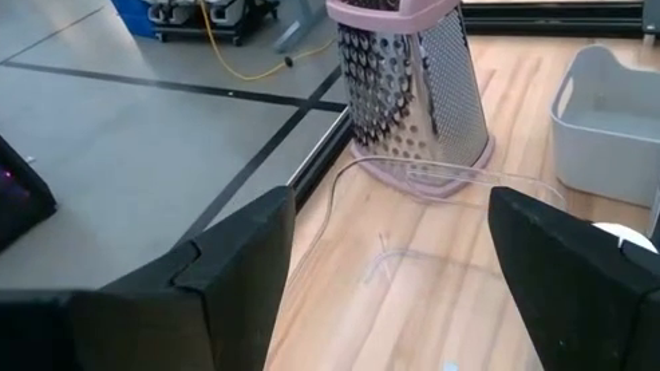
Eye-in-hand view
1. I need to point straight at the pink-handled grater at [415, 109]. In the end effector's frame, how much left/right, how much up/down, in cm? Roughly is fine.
Right by 4 centimetres and down by 6 centimetres.
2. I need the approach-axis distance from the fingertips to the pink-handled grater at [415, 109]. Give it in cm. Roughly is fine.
About 28 centimetres.
